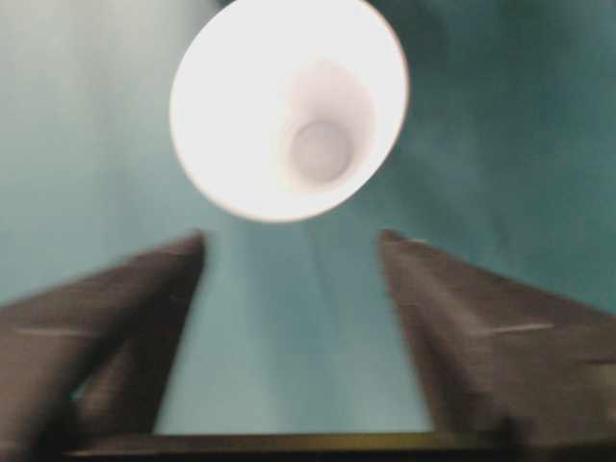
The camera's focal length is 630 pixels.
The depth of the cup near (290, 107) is 262 mm.
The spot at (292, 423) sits 266 mm from the camera.
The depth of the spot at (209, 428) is 272 mm.
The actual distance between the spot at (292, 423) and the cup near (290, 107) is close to 134 mm.
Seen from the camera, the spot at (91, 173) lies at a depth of 291 mm.
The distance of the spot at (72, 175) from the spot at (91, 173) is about 10 mm.
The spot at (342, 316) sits 267 mm from the camera.
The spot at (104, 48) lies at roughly 296 mm from the camera.
